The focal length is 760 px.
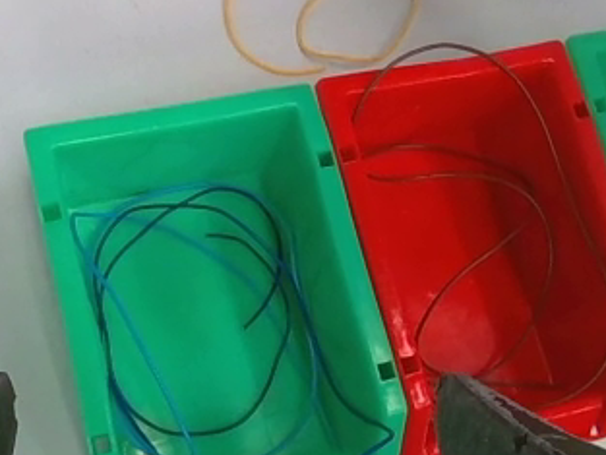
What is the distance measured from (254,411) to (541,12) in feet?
0.938

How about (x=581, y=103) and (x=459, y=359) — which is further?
(x=459, y=359)

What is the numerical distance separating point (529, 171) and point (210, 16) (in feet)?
0.598

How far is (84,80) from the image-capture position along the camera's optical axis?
0.383m

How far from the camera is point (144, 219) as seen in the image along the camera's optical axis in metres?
0.359

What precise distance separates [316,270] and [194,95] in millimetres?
123

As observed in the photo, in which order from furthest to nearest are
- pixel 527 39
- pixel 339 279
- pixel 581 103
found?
pixel 527 39 → pixel 581 103 → pixel 339 279

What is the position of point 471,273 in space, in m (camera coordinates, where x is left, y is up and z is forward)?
(-0.086, -0.025, 0.399)

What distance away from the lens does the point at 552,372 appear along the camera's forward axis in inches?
15.32

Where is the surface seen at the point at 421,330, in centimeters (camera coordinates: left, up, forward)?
(-5.9, -5.2, 38.4)

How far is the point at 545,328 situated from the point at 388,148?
0.395ft

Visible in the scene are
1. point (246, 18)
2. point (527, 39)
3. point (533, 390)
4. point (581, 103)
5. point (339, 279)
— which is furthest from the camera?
point (527, 39)

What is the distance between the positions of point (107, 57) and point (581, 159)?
0.233 metres

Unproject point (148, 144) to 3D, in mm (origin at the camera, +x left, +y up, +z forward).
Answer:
(63, 33, 307)

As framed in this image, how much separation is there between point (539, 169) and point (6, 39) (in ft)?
0.883

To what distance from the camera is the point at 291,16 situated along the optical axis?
16.62 inches

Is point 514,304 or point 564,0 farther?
point 564,0

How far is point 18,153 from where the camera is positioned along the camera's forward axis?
364 mm

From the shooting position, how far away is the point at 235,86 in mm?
403

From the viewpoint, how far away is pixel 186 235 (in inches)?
14.42

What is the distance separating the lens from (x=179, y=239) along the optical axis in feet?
1.199

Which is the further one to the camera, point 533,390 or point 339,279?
point 533,390

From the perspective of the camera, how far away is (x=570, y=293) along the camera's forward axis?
1.210 feet
